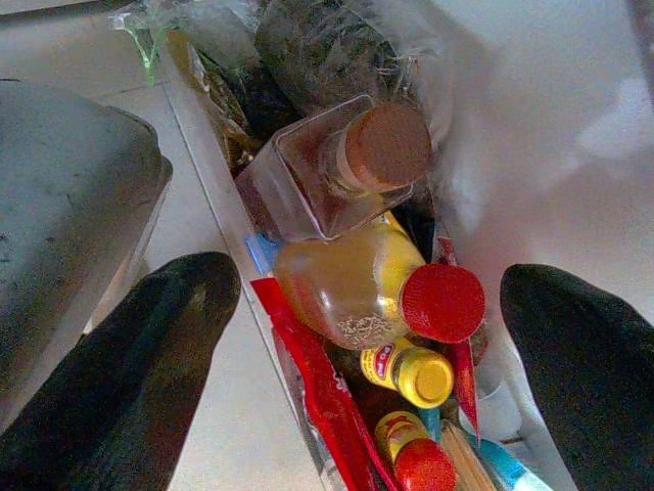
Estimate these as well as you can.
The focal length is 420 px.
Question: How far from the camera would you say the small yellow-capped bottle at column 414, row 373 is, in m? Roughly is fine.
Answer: 0.23 m

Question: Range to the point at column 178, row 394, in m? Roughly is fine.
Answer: 0.07 m

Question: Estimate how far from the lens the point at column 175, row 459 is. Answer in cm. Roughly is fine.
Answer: 7 cm

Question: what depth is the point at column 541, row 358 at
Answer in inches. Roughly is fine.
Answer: 3 in

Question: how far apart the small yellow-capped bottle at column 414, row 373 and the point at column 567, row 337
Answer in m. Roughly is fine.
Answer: 0.17 m

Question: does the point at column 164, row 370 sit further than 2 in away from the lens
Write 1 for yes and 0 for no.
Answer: 1

